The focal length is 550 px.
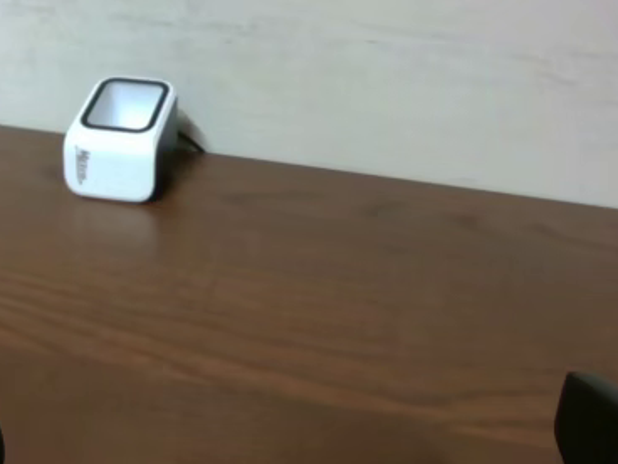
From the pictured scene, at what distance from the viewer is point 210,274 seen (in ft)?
1.376

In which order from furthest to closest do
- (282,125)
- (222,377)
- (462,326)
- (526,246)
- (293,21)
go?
(282,125), (293,21), (526,246), (462,326), (222,377)

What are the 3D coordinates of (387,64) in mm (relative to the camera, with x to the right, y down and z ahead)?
(77, -167, 555)

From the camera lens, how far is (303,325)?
14.93 inches

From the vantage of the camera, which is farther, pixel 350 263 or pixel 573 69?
pixel 573 69

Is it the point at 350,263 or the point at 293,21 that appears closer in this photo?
the point at 350,263

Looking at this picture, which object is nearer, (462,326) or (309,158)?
(462,326)

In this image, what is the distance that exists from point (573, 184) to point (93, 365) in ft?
1.649

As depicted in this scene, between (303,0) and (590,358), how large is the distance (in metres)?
0.400

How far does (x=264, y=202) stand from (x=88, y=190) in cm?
16.8

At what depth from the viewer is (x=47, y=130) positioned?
0.637 meters

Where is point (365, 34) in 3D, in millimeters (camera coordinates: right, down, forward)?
(54, -195, 544)

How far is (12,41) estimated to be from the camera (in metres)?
0.591

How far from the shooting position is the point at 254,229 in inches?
19.10

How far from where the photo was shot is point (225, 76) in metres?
0.580

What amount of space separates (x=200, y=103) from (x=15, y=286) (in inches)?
11.75

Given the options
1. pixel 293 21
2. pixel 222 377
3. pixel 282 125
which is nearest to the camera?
pixel 222 377

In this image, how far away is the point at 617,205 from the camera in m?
0.595

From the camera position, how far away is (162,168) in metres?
0.524

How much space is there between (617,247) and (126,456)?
46.3 cm

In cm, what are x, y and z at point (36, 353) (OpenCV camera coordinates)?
(-17.1, 7.6, 32.6)

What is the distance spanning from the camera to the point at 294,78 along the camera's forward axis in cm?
57.2

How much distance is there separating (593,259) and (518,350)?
0.170m
